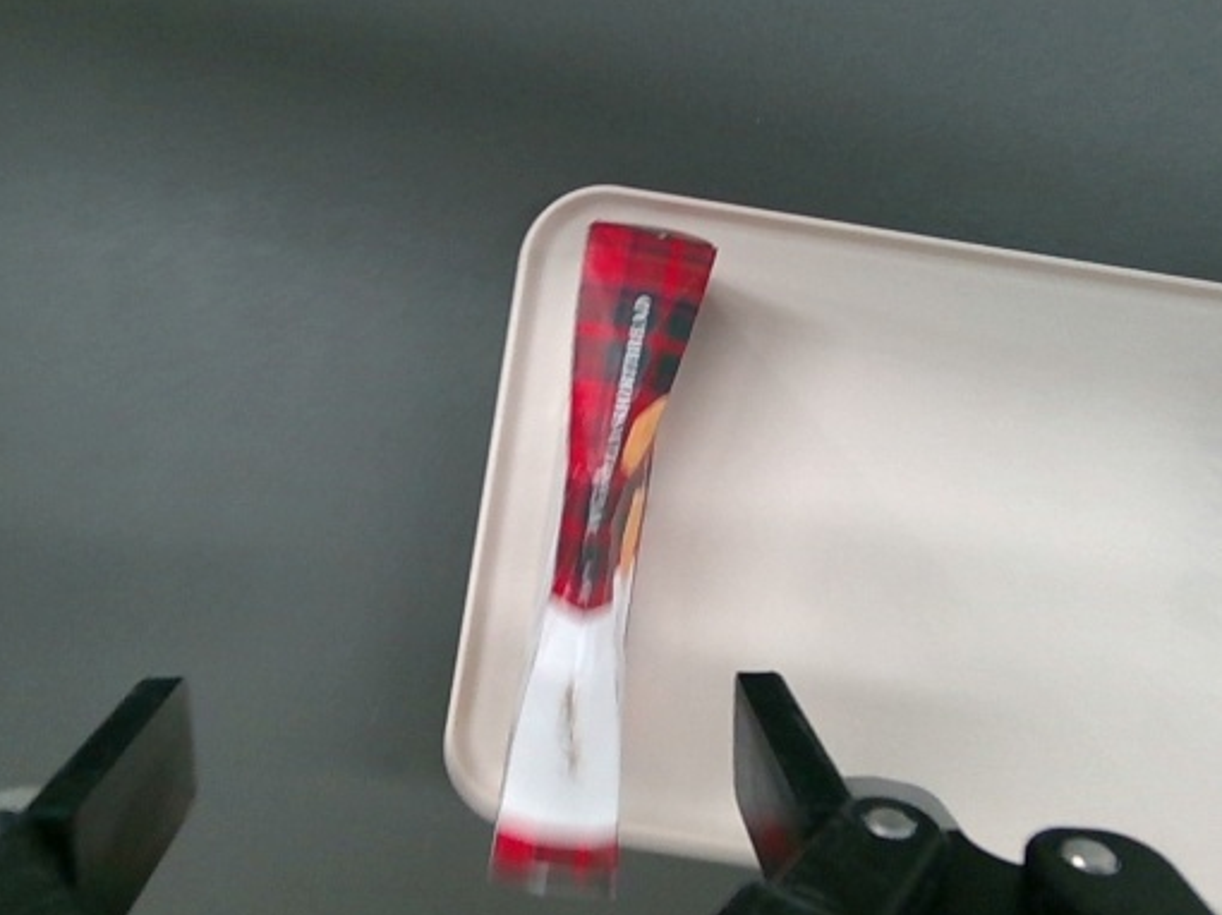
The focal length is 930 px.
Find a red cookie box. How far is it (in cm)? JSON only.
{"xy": [612, 520], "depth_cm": 28.4}
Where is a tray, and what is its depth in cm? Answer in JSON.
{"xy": [997, 520], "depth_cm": 38.5}
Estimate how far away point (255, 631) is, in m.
0.39
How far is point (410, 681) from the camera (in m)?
0.39
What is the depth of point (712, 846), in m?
0.39
